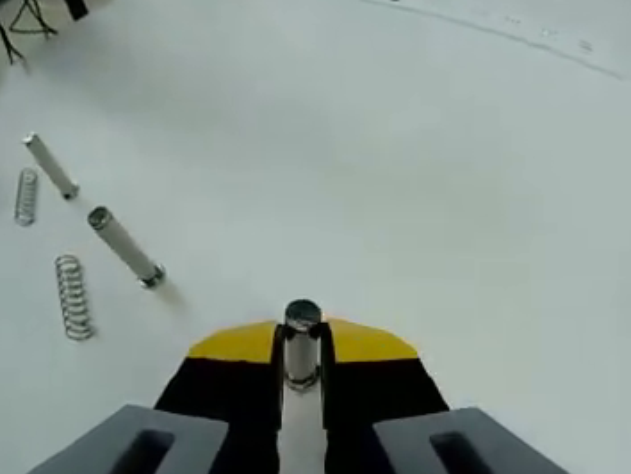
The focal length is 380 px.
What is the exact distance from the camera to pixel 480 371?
15.5 cm

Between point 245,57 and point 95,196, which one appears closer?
point 95,196

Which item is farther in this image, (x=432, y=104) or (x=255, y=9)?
(x=255, y=9)

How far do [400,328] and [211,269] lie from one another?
102mm

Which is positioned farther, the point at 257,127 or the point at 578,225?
the point at 257,127

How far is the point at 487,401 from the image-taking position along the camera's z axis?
14.7 cm

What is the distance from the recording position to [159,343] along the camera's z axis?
0.584 feet

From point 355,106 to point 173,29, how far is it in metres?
0.278

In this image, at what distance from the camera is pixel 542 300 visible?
0.167 metres

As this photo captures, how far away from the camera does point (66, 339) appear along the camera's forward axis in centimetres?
17.9

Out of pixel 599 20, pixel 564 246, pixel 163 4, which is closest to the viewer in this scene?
pixel 564 246

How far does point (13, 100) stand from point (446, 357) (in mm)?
534

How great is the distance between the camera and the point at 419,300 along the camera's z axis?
179mm

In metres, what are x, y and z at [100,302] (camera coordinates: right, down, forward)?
(-0.121, 0.043, 0.192)

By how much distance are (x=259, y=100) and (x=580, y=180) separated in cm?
24.2

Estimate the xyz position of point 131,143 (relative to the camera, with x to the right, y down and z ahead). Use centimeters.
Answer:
(-14.6, -6.9, 26.6)

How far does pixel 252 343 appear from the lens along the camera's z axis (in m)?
0.101

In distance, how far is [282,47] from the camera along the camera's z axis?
32.1 cm

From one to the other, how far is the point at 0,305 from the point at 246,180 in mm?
198

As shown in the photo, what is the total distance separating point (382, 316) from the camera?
177 millimetres

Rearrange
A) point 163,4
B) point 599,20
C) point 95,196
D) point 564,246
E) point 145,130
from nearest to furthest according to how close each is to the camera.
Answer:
1. point 564,246
2. point 95,196
3. point 145,130
4. point 599,20
5. point 163,4

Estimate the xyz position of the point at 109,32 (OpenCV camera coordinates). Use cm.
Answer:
(-29.0, -27.5, 41.5)

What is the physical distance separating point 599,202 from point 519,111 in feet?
0.306
